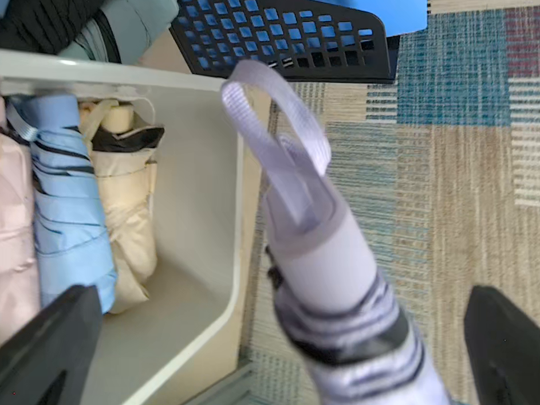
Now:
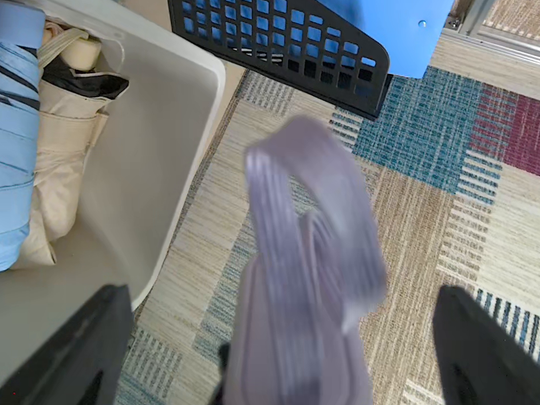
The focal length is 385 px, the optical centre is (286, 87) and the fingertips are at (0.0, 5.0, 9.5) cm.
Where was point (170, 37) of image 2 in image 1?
[189, 78]
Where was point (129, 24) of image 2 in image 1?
[147, 79]
